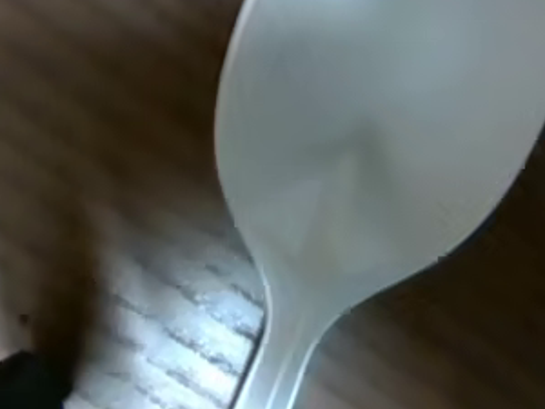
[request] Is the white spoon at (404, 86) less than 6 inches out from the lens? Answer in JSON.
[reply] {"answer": true}
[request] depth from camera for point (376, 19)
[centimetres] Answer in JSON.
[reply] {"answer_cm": 6.8}
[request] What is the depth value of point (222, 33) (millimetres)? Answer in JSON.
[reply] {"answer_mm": 78}
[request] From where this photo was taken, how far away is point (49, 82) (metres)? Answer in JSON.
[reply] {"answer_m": 0.083}
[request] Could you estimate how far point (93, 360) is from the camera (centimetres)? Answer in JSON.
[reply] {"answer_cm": 10.1}
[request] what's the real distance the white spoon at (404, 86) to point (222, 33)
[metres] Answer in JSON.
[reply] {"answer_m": 0.025}
